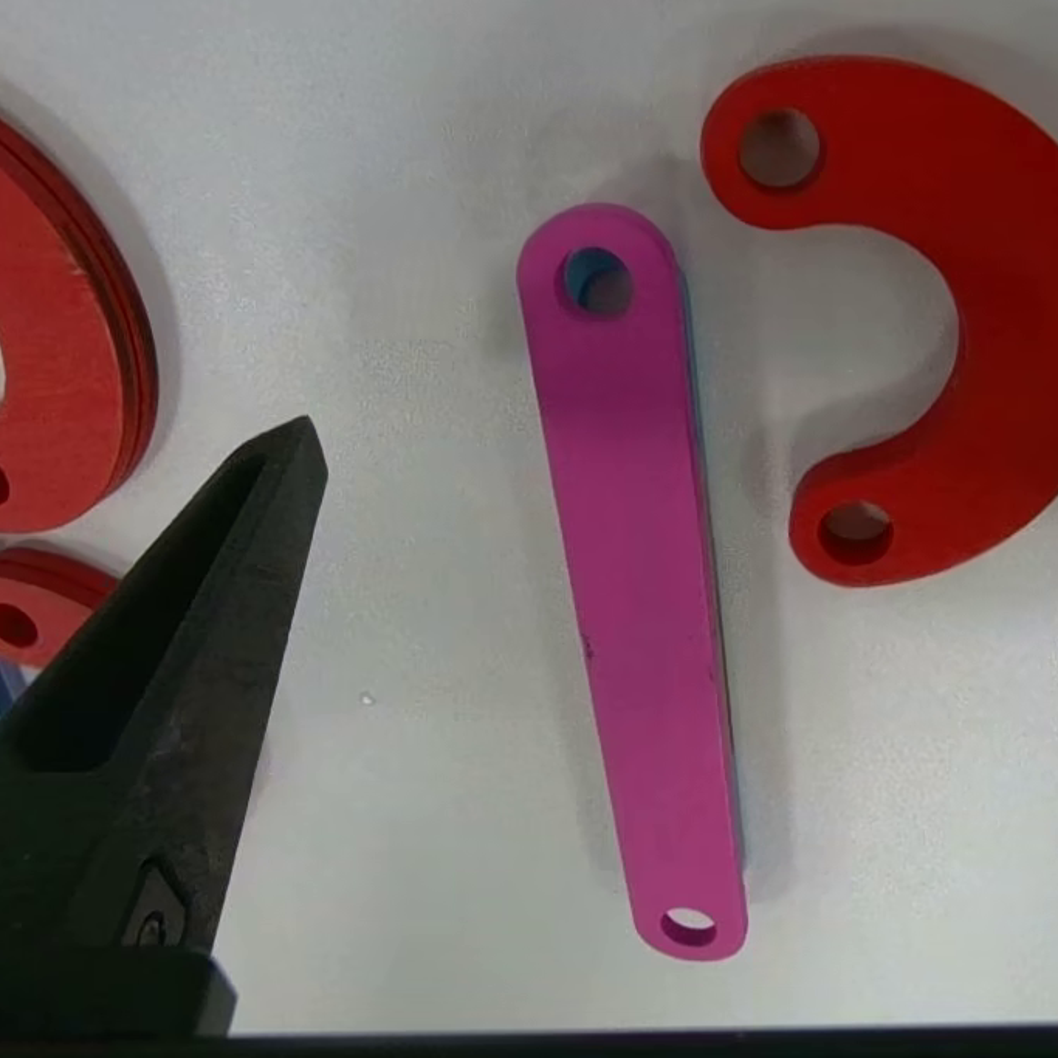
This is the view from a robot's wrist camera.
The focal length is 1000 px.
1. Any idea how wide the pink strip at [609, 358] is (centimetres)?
2.1 cm.
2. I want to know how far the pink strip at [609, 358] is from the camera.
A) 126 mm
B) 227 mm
A
